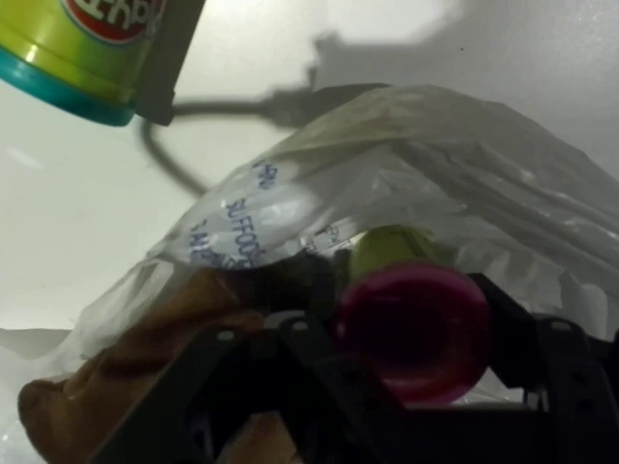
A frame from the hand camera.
Q1. Could you figure out which of the point at (136, 191) and the point at (410, 281) is farther away?
A1. The point at (136, 191)

Q2. Distance of the point at (39, 135) from the lens? Roughly is fine. Say it as you would aloud.
A2. One hundred eighty-five millimetres

Q3. What's the spatial distance between the point at (429, 279) and the point at (444, 82)? Roughly is fine. Say it as you would aloud.
A3. Seventy-six millimetres

Q4. please estimate depth for the point at (444, 82)
Roughly is fine. Say it as you would aloud.
A4. One hundred sixty-nine millimetres

Q5. the depth at the point at (289, 122)? Roughly is fine. Say it as you would aloud.
A5. One hundred seventy-eight millimetres

Q6. Estimate how far from the lens the point at (429, 279) is. Roughly is fine. Say it as you would aloud.
A6. One hundred thirty-seven millimetres

Q7. The point at (289, 122) is how far from the point at (39, 135)? Roughly is fine. Say it as you would aloud.
A7. Ninety-eight millimetres

